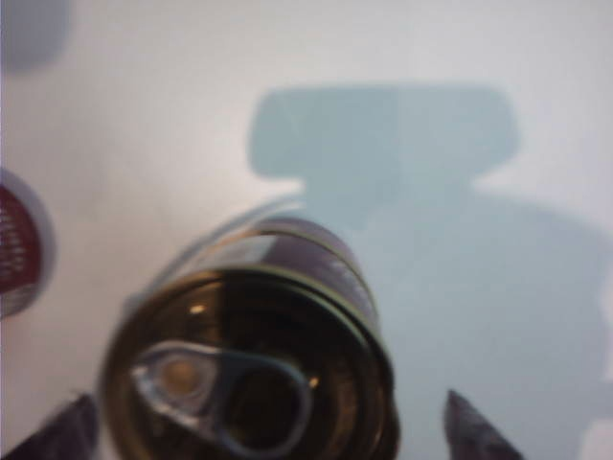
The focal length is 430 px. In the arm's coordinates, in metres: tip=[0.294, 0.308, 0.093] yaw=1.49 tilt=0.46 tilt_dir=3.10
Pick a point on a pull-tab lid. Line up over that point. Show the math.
Pull-tab lid: pixel (215, 392)
Where the gripper would land: (271, 398)
Gap right in the image ≈ -0.009 m
Gap up in the image ≈ 0.008 m
Image right, in the arm's axes = (cos(yaw), sin(yaw)) = (cos(1.49), sin(1.49)) = (0.081, 0.997)
Image up, in the arm's axes = (-sin(yaw), cos(yaw)) = (-0.997, 0.081)
Move = gap right × image right + gap up × image up = -0.009 × (0.081, 0.997) + 0.008 × (-0.997, 0.081) = (-0.009, -0.008) m
New position = tip + move = (0.294, 0.308) + (-0.009, -0.008) = (0.285, 0.300) m
Distance to move = √((-0.009)² + (-0.008)²) = 0.012 m
Lined up before moving (within 0.02 m)? 0.012 < 0.02, so yes
